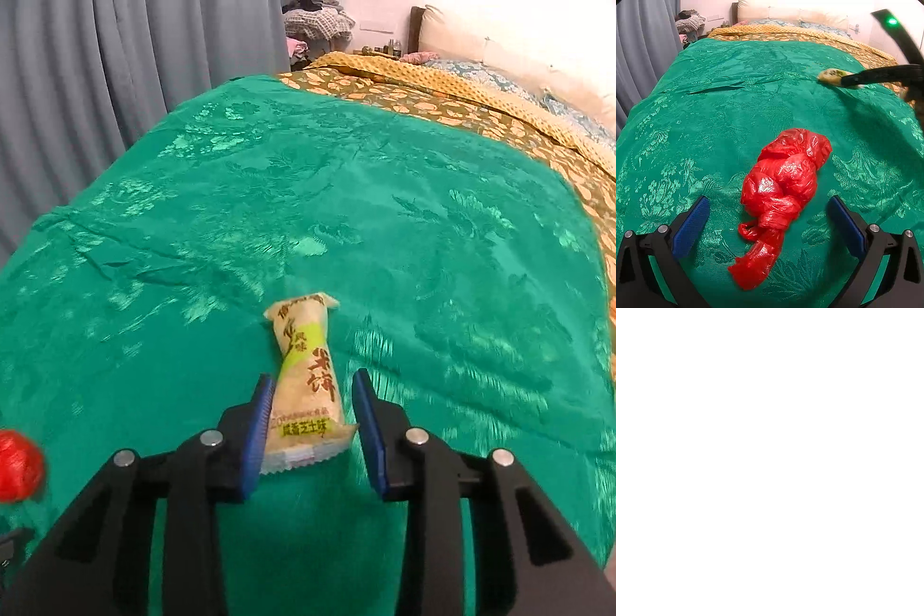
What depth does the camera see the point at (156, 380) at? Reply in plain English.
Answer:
It's about 15 centimetres away.
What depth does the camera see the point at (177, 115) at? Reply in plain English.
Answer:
It's about 36 centimetres away.
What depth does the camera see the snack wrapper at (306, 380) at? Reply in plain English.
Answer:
It's about 11 centimetres away.
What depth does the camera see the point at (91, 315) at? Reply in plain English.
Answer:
It's about 18 centimetres away.
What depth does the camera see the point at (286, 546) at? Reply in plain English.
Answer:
It's about 10 centimetres away.
